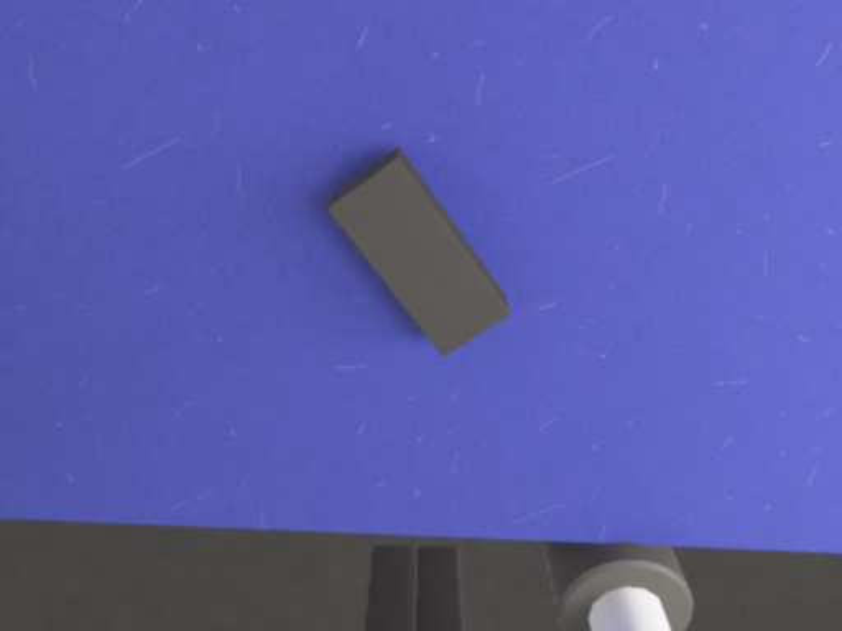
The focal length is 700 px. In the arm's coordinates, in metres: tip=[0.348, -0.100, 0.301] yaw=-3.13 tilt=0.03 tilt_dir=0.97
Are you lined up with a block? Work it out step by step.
Block: at (420, 252)
Spot straight below the gripper: (426, 255)
Gap right in the picture ≈ -0.003 m
Gap up in the picture ≈ 0.002 m
Picture right, in the arm's axes = (cos(yaw), sin(yaw)) = (cos(-3.13), sin(-3.13)) = (-1.000, -0.012)
Picture up, in the arm's axes = (-sin(yaw), cos(yaw)) = (0.012, -1.000)
Move = gap right × picture right + gap up × picture up = -0.003 × (-1.000, -0.012) + 0.002 × (0.012, -1.000) = (0.003, -0.002) m
Target = tip + move = (0.348, -0.100) + (0.003, -0.002) = (0.351, -0.102) m
Length of the move = √(0.003² + (-0.002)²) = 0.004 m
Lined up (within 0.02 m)? 0.004 < 0.02, so yes
